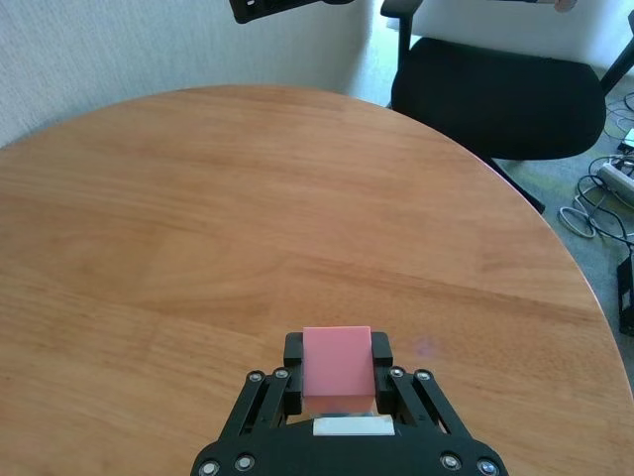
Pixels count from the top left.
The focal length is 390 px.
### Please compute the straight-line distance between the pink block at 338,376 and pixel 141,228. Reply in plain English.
24.6 centimeters

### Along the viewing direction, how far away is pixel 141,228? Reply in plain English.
I'd say 33.5 centimeters.

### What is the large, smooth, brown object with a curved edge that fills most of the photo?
A wooden table

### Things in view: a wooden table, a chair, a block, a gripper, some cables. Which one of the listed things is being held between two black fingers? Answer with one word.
Block

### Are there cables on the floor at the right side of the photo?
Yes, there are cables lying on the floor at the right.

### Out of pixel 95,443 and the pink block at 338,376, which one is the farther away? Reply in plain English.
Pixel 95,443 is further.

